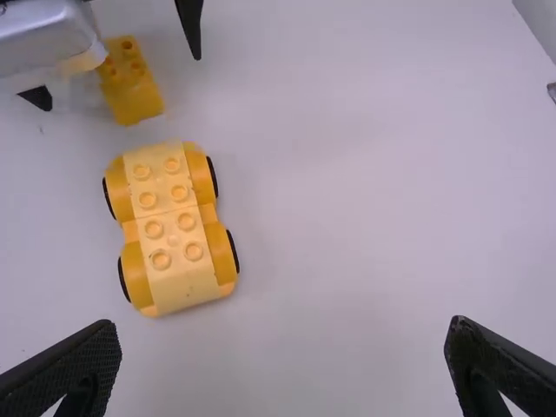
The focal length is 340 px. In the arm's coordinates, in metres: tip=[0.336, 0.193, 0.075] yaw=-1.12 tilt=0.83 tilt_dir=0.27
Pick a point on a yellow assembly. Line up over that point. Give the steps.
Yellow assembly: at (178, 264)
Going straight down, the gripper lands at: (245, 339)
Gap right in the image ~ -0.037 m
Gap up in the image ~ 0.034 m
Image right, in the arm's axes = (cos(yaw), sin(yaw)) = (cos(-1.12), sin(-1.12)) = (0.436, -0.900)
Image up, in the arm's axes = (-sin(yaw), cos(yaw)) = (0.900, 0.436)
Move = gap right * image right + gap up * image up = -0.037 * (0.436, -0.900) + 0.034 * (0.900, 0.436) = (0.014, 0.048) m
Goal = tip + move = (0.336, 0.193) + (0.014, 0.048) = (0.350, 0.241) m
Length of the move = sqrt(0.014**2 + 0.048**2) = 0.050 m
Lined up already (within 0.02 m)? 0.050 >= 0.02, so no
